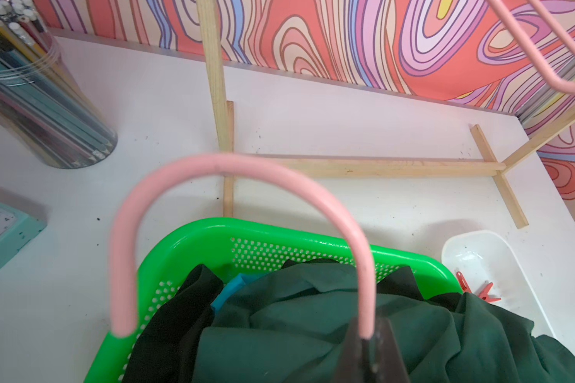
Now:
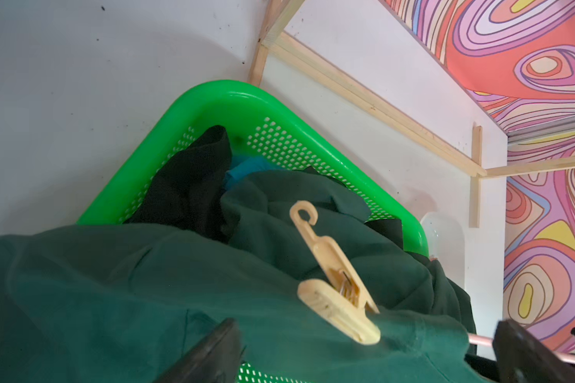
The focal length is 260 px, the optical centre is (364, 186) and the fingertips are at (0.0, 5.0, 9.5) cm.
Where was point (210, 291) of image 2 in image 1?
out of view
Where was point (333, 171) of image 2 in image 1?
[315, 253]
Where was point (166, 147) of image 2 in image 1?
[140, 311]
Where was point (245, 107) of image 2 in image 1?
[209, 239]
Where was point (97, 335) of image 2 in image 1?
out of view
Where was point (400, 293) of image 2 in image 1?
[420, 355]
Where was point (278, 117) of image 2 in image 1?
[241, 232]
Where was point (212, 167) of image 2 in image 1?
[200, 305]
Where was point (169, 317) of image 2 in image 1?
out of view
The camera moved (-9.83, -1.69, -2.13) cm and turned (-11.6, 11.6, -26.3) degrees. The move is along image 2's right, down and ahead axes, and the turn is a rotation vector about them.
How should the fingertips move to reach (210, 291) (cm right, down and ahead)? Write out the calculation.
Match in image 1: out of view, so can't triangulate
Estimated depth ≈ 14.8 cm
Right of the camera ≈ -8.8 cm
Down from the camera ≈ 5.6 cm
Offset = (right, down, depth) - fingertips = (-8.8, 5.6, 14.8) - (0.0, 5.0, 9.5) = (-8.8, 0.6, 5.3) cm
Between the fingers? no
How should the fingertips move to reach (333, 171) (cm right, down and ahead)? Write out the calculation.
Match in image 1: (315, 253)
Lens distortion: small
With the camera's turn undone = (315, 253) rotated by (11.6, -11.6, 26.3) degrees = (247, 161)
Disparity in x = 247 - 333 = -86 px
Pixels from centre = 247 - 364 = -117 px
Depth = (focal length * move right - pixels from centre * move ahead) / disparity = (260 * (-9.83) - (-117) * (-2.13)) / (-86) = (-2555.8 - 249.21) / (-86) = -2805.01 / (-86) = 32.6 cm
Right of the camera = (x - centre x) * depth / focal length = (333 - 364) * 32.6 / 260 = -3.9 cm
Down from the camera = (y - centre y) * depth / focal length = (171 - 186) * 32.6 / 260 = -1.9 cm
Offset = (right, down, depth) - fingertips = (-3.9, -1.9, 32.6) - (0.0, 5.0, 9.5) = (-3.9, -6.9, 23.1) cm
Between the fingers? no
